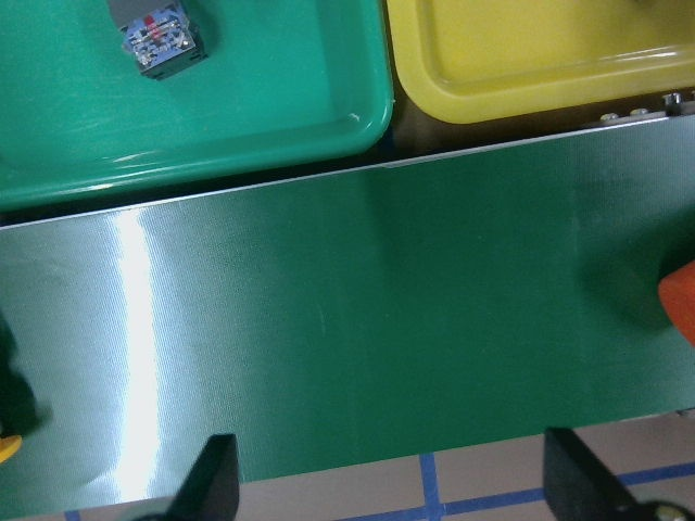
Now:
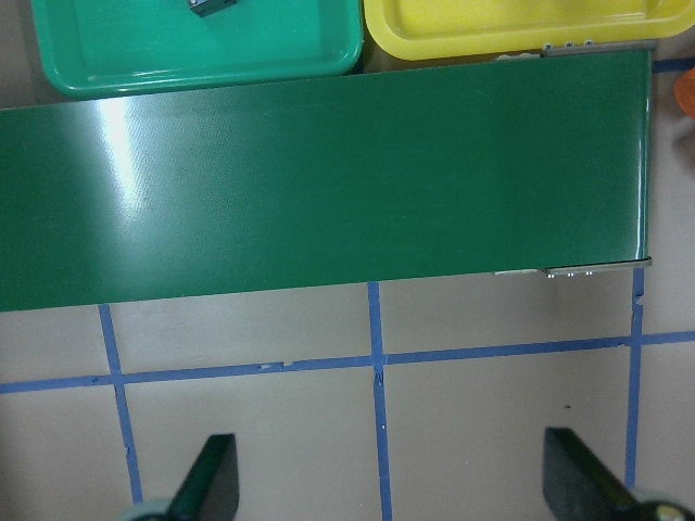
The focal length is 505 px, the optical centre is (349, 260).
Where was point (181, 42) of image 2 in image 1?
[135, 117]
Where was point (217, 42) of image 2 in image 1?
[185, 114]
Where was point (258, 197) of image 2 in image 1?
[263, 345]
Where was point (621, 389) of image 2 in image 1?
out of view
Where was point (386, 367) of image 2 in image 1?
[444, 518]
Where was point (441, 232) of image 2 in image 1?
[533, 376]
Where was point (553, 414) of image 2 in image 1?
out of view
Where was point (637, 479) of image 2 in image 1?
out of view
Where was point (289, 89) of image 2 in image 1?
[297, 190]
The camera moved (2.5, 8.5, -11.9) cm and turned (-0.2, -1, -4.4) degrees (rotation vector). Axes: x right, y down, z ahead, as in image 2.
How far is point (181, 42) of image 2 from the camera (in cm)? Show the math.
In image 1: (135, 117)
Lens distortion: small
Without the rotation = (135, 117) rotated by (0.2, 1, 4.4) degrees = (157, 101)
Shift in y = 101 − 42 = 59 px
Pixels from centre = 101 − 260 = -159 px
Depth = (focal length × move down − pixels from centre × move ahead) / shift = (505 × 8.5 − (-159) × (-11.9)) / 59 = (4292.5 − 1892.1) / 59 = 2400.4 / 59 = 40.7 cm
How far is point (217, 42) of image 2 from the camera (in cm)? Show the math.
In image 1: (185, 114)
Lens distortion: small
Without the rotation = (185, 114) rotated by (0.2, 1, 4.4) degrees = (206, 101)
Shift in y = 101 − 42 = 59 px
Pixels from centre = 101 − 260 = -159 px
Depth = (focal length × move down − pixels from centre × move ahead) / shift = (505 × 8.5 − (-159) × (-11.9)) / 59 = (4292.5 − 1892.1) / 59 = 2400.4 / 59 = 40.7 cm
